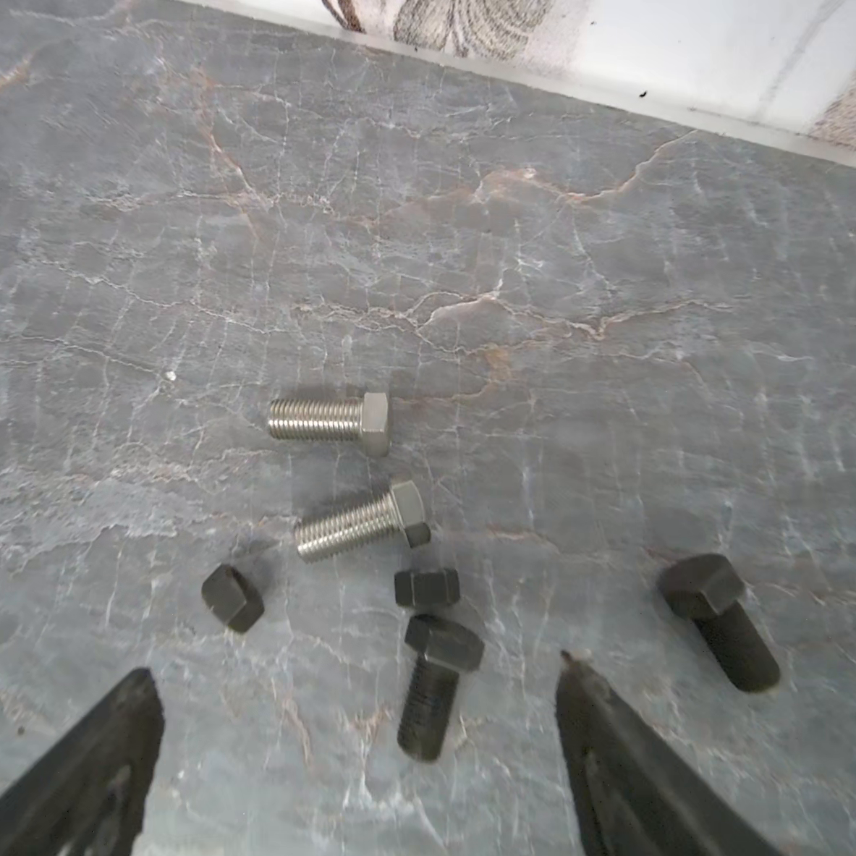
Which direction, left or right, in the image should the black nut at pixel (x=231, y=595) be carried to place it onto the black screw at pixel (x=448, y=646)?
Right

Placing a thin print of this photo face down on a lightbox and looking down through the paper, which side would the black nut at pixel (x=231, y=595) appear on: right or left?
Right

